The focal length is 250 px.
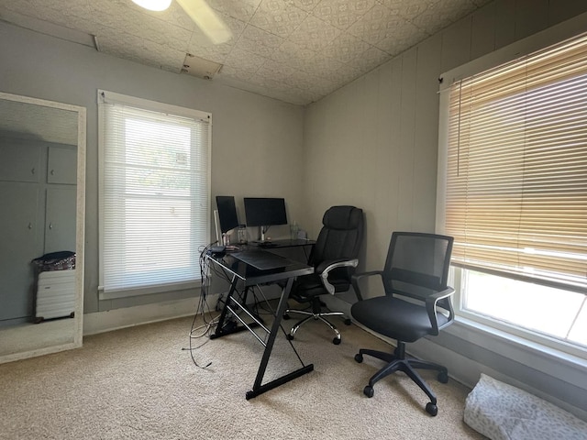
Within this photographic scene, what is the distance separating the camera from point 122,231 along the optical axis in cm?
251

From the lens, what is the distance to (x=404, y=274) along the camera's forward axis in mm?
2061

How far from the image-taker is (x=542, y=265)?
1.48 m

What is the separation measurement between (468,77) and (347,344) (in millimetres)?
2366

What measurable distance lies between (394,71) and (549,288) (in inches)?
81.7

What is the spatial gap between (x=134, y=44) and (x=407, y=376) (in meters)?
3.58

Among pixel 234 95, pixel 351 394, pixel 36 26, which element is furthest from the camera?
pixel 234 95

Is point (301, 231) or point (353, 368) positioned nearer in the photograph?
point (353, 368)

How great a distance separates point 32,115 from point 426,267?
3508 millimetres

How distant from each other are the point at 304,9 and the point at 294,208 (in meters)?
2.21

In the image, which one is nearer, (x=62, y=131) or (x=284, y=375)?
(x=284, y=375)

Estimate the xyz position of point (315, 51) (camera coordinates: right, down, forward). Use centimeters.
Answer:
(20, -154, 228)

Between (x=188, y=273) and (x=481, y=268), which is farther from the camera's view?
(x=188, y=273)

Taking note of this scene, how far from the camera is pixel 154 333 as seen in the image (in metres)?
2.45

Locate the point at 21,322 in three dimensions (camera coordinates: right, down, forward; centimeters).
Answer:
(-227, 85, 209)

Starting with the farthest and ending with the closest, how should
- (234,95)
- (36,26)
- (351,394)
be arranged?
1. (234,95)
2. (36,26)
3. (351,394)

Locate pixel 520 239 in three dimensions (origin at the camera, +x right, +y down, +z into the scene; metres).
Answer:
(1.42, 0.12, 1.57)

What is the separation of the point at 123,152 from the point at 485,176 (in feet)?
10.3

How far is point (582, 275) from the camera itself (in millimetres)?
1338

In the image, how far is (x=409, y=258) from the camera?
2113mm

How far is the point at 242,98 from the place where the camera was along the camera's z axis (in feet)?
10.2

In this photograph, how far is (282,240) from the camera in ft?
10.9

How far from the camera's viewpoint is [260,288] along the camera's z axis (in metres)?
3.33
